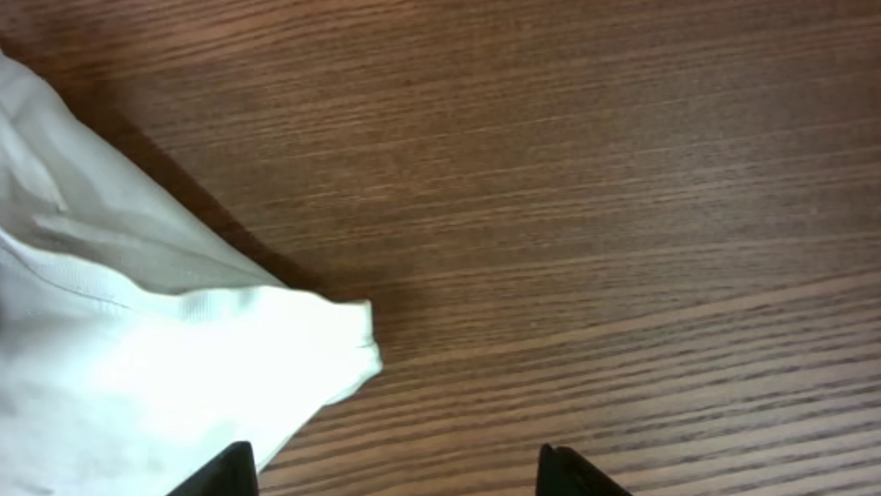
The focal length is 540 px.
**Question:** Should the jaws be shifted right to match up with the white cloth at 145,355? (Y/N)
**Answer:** N.

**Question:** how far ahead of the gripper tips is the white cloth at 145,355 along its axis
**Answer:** 3 in.

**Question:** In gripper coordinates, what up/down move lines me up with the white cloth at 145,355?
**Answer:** Down 1 in.

